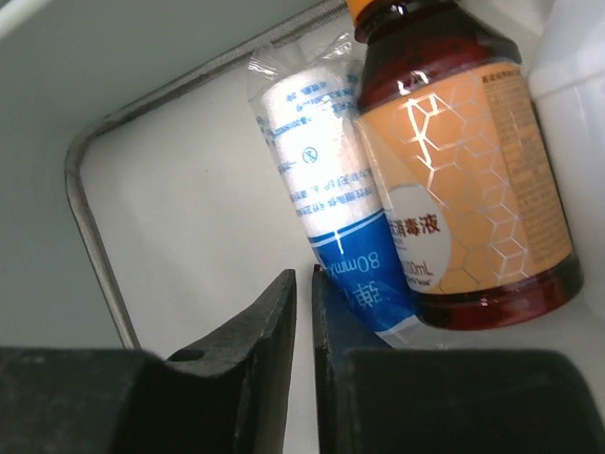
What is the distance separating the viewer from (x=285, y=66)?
0.143 m

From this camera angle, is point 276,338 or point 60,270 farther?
point 60,270

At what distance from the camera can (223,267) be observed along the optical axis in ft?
0.575

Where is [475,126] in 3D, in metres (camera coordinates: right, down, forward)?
(0.038, -0.022, 0.089)

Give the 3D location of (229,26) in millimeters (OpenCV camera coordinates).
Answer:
(-23, -63, 131)

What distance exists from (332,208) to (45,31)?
0.280ft

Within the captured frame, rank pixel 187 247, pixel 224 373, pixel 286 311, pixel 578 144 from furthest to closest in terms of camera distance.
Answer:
pixel 187 247 → pixel 286 311 → pixel 578 144 → pixel 224 373

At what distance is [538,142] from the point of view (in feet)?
0.303

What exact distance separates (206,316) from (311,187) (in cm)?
9.2

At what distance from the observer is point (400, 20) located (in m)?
0.097

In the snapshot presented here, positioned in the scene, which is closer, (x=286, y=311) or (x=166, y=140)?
(x=286, y=311)

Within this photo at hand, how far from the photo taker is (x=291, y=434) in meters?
0.177

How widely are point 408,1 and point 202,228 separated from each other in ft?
0.384

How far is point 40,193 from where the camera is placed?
0.607ft

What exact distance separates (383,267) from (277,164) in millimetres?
46

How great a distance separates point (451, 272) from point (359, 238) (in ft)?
0.106

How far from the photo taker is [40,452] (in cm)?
3.0

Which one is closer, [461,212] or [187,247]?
[461,212]

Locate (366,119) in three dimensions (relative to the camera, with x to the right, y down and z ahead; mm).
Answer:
(16, -27, 102)

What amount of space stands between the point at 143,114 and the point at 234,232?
6.4 cm

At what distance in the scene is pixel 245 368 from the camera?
0.078 meters

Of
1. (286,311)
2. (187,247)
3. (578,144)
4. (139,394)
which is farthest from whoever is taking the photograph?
(187,247)

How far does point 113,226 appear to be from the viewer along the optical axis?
0.196 m
